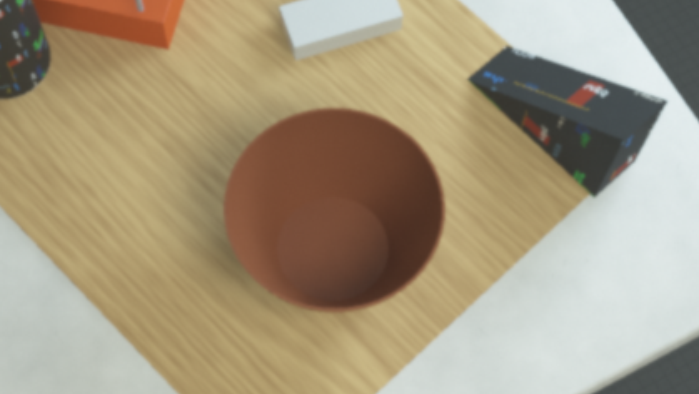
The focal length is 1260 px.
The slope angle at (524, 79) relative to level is 35 deg.
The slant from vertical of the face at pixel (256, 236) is 26 deg.
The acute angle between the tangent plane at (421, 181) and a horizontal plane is 70 deg.
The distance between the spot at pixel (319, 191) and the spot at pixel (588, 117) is 18.9 cm.
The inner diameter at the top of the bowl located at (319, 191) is 13.8 cm.
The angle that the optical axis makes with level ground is 66 deg.
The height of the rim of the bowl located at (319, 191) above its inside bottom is 7.1 cm.
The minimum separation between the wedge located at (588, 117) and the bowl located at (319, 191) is 9.9 cm.
